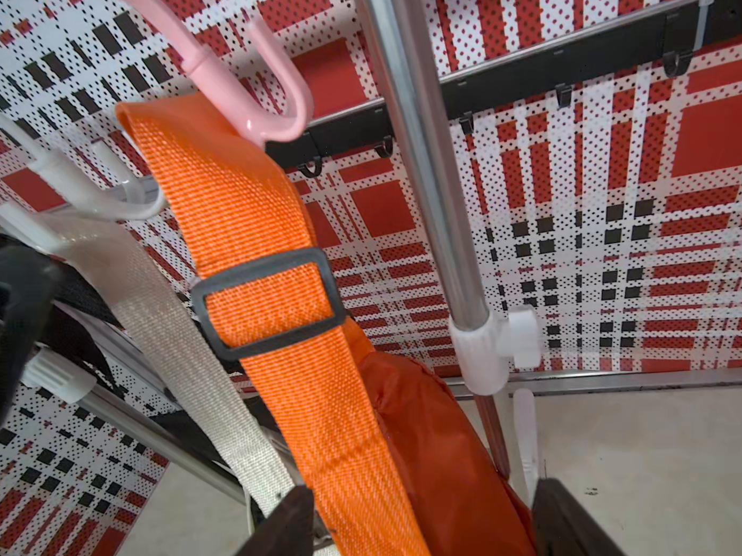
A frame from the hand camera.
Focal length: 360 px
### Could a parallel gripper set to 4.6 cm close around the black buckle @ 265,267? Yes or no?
Yes

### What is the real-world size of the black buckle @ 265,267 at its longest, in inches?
About 1.9 in

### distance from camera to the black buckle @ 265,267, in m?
About 0.130 m

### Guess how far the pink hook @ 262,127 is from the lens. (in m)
About 0.144 m

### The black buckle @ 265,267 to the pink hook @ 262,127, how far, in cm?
About 5.6 cm

